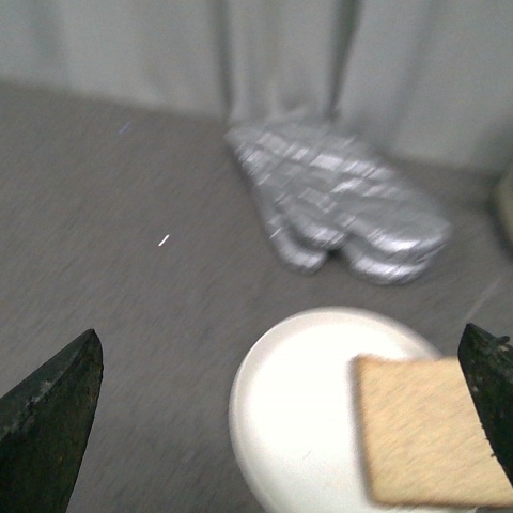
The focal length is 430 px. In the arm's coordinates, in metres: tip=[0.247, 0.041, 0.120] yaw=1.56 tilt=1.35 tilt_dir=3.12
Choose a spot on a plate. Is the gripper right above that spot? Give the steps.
Plate: at (301, 406)
Spot straight below the gripper: below the picture
Offset right in the picture ≈ 0.062 m
Offset up in the picture ≈ 0.113 m
Picture right, in the arm's axes = (cos(yaw), sin(yaw)) = (cos(1.56), sin(1.56)) = (0.011, 1.000)
Picture up, in the arm's axes = (-sin(yaw), cos(yaw)) = (-1.000, 0.011)
Move = offset right * picture right + offset up * picture up = 0.062 * (0.011, 1.000) + 0.113 * (-1.000, 0.011) = (-0.112, 0.063) m
Goal = tip + move = (0.247, 0.041) + (-0.112, 0.063) = (0.135, 0.104) m
Length of the move = sqrt((-0.112)^2 + 0.063^2) = 0.129 m
Lined up (within 0.02 m)? 0.129 >= 0.02, so no
